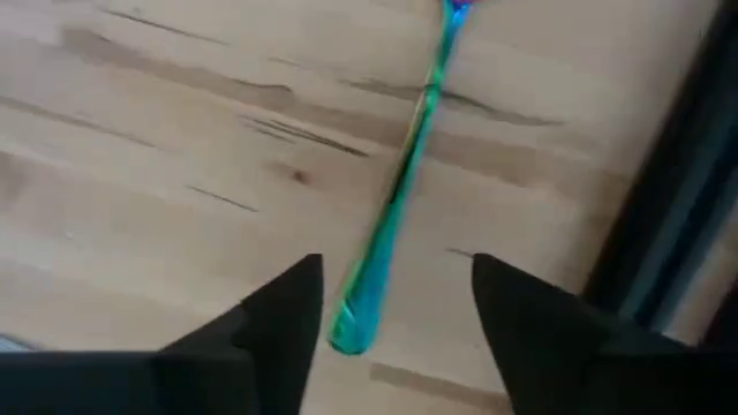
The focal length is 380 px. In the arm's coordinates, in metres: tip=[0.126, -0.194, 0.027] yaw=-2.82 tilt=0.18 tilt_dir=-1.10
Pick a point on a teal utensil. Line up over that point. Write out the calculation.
Teal utensil: at (398, 196)
Where the gripper would land: (395, 240)
Offset right in the image ≈ 0.000 m
Offset up in the image ≈ 0.017 m
Image right, in the arm's axes = (cos(yaw), sin(yaw)) = (cos(-2.82), sin(-2.82)) = (-0.949, -0.316)
Image up, in the arm's axes = (-sin(yaw), cos(yaw)) = (0.316, -0.949)
Move = offset right × image right + offset up × image up = 0.000 × (-0.949, -0.316) + 0.017 × (0.316, -0.949) = (0.005, -0.016) m
New position = tip + move = (0.126, -0.194) + (0.005, -0.016) = (0.131, -0.210) m
Length of the move = √(0.005² + (-0.016)²) = 0.017 m
Lined up to begin with (within 0.02 m)? 0.017 < 0.02, so yes
